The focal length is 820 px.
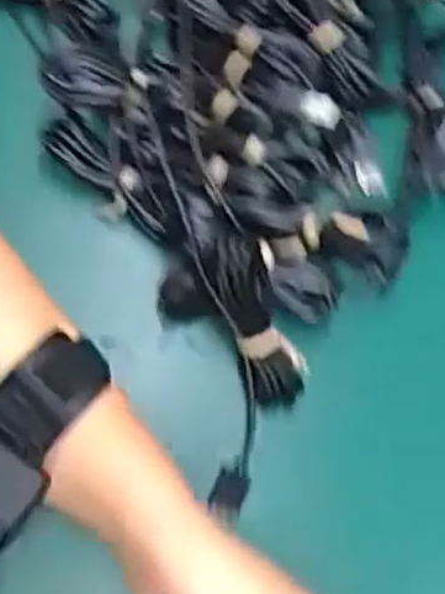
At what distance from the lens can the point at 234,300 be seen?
38.8 cm

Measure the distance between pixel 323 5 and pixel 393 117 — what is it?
2.91 inches

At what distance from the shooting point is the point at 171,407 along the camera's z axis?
0.434 m

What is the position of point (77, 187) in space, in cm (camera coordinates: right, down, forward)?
(-7.8, -5.9, 43.3)

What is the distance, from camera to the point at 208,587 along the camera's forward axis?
1.125 ft

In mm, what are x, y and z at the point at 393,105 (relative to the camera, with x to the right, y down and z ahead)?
(94, -106, 457)

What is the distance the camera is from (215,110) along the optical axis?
43.0 cm

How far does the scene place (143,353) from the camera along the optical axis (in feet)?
1.408

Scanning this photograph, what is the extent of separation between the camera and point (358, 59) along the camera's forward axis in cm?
43.4

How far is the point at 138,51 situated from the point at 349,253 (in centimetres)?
15.9

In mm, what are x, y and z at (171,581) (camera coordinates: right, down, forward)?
(-22, 112, 345)

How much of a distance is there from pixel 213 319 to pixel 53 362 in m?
0.097

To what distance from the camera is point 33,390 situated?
347mm

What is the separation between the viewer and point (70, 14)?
43.8cm

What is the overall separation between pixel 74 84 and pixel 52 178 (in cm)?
5.5

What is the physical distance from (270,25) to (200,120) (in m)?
0.070

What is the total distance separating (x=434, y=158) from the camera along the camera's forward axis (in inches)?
16.28

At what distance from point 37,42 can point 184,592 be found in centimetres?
28.9
